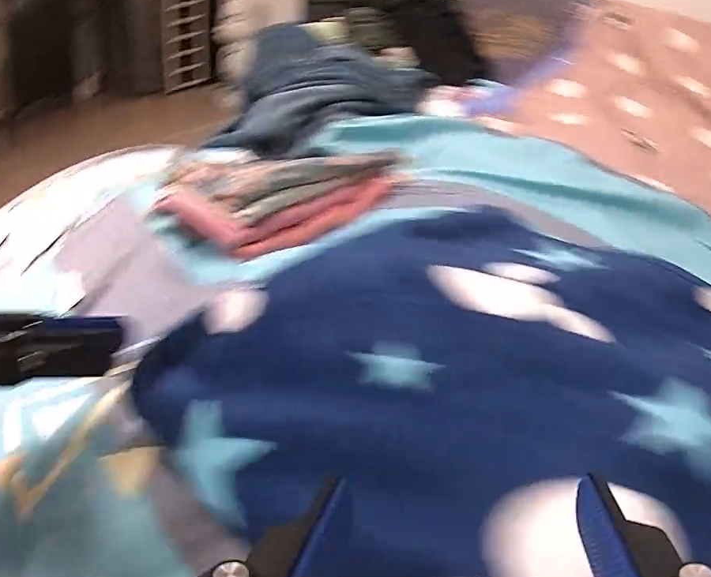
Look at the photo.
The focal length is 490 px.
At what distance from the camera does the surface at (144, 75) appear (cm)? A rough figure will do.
377 cm
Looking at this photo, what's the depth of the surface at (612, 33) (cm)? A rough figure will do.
104 cm
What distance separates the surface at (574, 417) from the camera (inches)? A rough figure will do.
7 in
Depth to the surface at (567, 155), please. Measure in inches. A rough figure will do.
30 in
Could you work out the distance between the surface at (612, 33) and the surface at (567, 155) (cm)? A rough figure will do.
61 cm
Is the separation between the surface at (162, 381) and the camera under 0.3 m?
yes
